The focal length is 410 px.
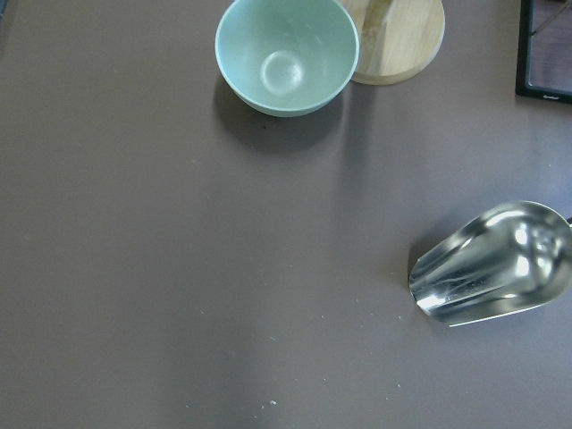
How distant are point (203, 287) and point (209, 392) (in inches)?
3.83

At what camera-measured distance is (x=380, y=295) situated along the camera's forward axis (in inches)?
15.92

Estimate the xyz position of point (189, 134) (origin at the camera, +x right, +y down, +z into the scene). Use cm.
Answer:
(-10.2, -8.1, 42.8)

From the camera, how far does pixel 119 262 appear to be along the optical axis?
1.321ft

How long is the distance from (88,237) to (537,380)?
457mm

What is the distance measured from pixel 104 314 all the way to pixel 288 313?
0.176 metres

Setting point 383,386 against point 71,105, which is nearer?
point 383,386

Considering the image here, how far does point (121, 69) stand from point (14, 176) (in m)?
0.154

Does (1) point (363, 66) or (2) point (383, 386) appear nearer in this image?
(2) point (383, 386)

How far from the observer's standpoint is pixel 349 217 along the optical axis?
1.368ft

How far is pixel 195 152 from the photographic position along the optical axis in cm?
42.5

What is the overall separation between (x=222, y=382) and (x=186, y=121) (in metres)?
0.261

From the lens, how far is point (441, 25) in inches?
17.63

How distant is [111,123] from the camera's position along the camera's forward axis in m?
0.427

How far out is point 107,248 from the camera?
15.93 inches

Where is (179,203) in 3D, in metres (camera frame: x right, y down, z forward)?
(-0.108, -0.010, 0.415)

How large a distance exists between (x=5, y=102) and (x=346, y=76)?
351 millimetres

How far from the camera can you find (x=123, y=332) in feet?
1.284

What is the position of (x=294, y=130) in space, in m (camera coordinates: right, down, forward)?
(0.008, -0.086, 0.432)

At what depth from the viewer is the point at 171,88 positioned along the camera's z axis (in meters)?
0.436

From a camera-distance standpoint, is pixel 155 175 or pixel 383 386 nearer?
pixel 383 386
